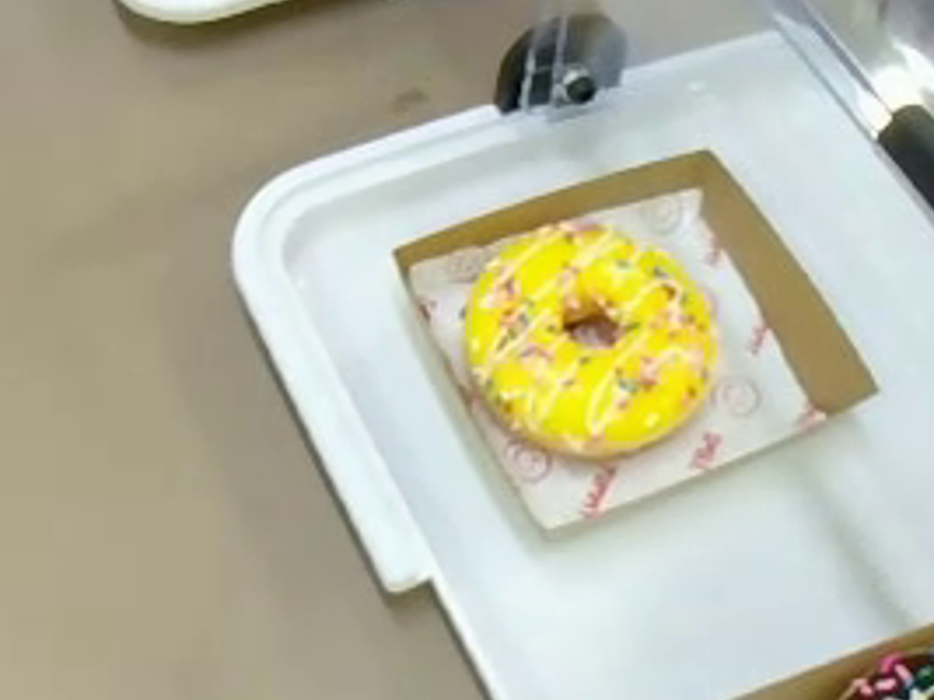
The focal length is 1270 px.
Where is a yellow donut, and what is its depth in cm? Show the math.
Pixel: (585, 320)
Opposite edges: (467, 339), (715, 339)
Apparent span = 715 − 467 = 248 px
True span ≈ 9.2 cm
Distance from the camera = focal length × true span / apparent span = 1270 × 9.2 / 248 = 47.1 cm
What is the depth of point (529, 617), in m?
0.435
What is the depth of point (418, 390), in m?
0.465
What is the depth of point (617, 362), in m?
0.452
